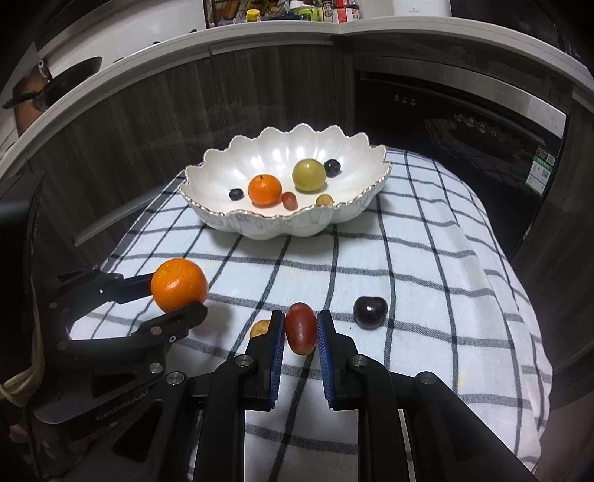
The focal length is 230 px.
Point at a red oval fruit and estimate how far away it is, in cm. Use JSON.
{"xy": [300, 327], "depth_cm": 11.4}
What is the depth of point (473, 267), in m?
0.19
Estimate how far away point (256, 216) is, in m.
0.19
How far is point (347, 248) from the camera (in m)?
0.25
